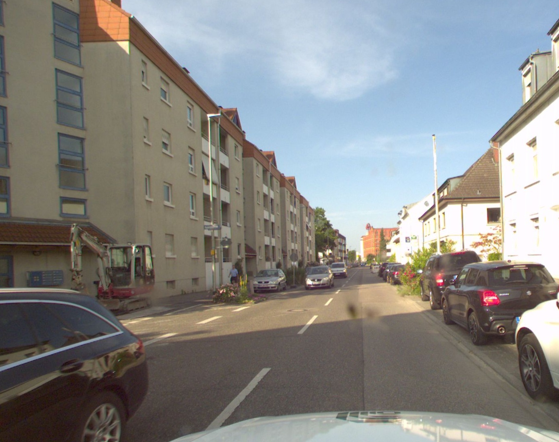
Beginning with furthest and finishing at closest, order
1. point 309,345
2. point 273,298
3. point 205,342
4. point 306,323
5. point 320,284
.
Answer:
point 320,284 > point 273,298 > point 306,323 > point 205,342 > point 309,345

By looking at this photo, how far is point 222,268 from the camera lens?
3040 centimetres

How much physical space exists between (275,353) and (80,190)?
54.3 ft

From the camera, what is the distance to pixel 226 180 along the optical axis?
33.5m

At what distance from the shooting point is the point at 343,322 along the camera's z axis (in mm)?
9815

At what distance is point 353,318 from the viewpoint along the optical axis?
1060cm

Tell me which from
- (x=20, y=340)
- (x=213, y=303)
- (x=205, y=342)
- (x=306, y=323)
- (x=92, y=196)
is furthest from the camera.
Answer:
(x=92, y=196)

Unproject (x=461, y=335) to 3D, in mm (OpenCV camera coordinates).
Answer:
(3653, 2256, 7204)

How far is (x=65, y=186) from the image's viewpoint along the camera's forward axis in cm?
2004

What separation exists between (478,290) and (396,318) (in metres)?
4.23

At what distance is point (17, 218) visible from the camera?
18645mm

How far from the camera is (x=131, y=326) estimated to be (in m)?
3.93

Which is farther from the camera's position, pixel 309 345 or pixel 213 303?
pixel 213 303

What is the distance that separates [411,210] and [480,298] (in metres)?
55.1

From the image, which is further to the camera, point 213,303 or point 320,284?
point 320,284

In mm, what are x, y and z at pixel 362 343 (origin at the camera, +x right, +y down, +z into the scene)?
(1546, 2246, 7049)

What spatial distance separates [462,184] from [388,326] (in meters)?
29.4

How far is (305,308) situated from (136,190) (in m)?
10.8

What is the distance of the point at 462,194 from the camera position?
32.9 m

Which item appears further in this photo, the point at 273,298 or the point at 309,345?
the point at 273,298

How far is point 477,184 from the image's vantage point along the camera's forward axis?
3373cm

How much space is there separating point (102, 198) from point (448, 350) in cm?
1808

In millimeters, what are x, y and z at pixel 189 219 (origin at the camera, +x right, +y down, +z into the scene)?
(-5156, 14, 25715)
